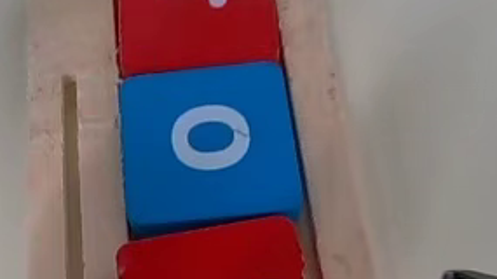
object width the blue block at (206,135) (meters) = 0.032
